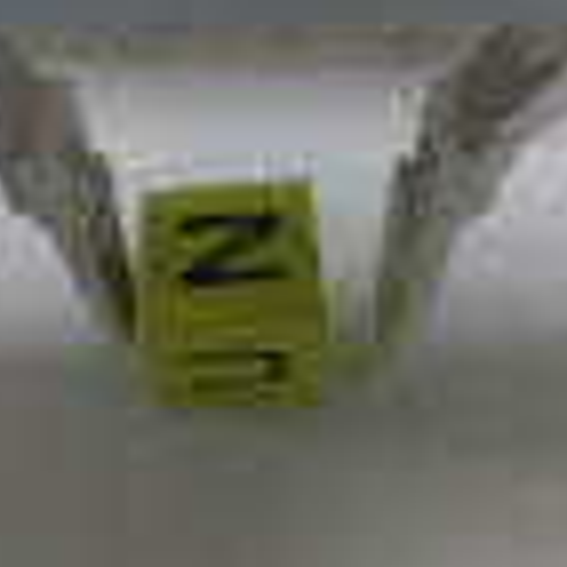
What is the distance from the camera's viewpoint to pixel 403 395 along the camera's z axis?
0.591ft

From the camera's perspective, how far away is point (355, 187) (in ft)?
0.691

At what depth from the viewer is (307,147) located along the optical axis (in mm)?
218

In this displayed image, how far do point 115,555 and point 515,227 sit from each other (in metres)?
0.118

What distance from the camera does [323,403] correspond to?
0.179m

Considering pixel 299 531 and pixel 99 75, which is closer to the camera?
pixel 299 531

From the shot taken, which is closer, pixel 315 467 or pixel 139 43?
pixel 315 467

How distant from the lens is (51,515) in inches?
6.52

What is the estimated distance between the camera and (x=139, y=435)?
0.175 m

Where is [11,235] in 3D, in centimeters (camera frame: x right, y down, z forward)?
(-6.5, -1.2, 20.2)

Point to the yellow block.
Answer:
[235, 315]

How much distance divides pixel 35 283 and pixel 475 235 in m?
0.104

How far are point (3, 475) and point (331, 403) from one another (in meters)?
0.069

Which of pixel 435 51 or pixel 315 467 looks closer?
pixel 315 467

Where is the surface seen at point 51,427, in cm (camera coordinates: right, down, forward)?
(-4.8, 3.0, 17.6)

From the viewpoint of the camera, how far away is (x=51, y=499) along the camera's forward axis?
0.549 feet

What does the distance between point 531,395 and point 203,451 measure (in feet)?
0.232

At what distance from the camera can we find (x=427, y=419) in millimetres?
177
